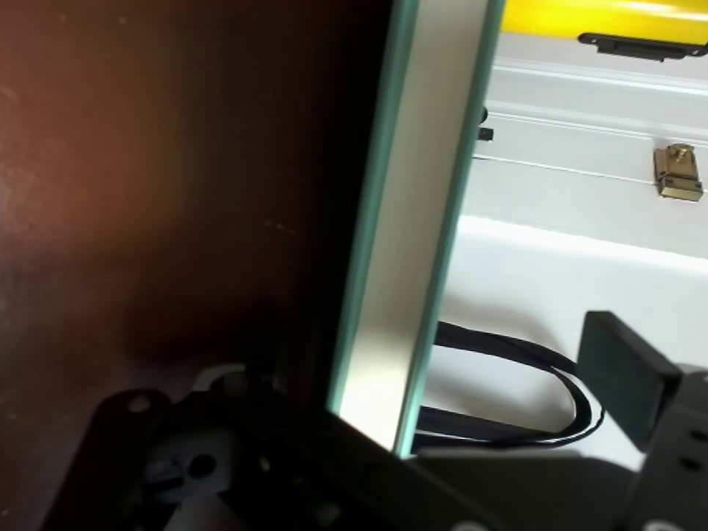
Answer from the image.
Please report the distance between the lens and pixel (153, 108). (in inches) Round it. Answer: 5
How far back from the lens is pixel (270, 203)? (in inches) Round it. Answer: 6
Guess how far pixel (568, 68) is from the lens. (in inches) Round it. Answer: 45
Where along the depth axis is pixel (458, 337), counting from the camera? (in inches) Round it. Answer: 30
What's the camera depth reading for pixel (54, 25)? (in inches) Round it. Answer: 4
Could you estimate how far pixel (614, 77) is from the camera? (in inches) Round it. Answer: 43
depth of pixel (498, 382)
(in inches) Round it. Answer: 29
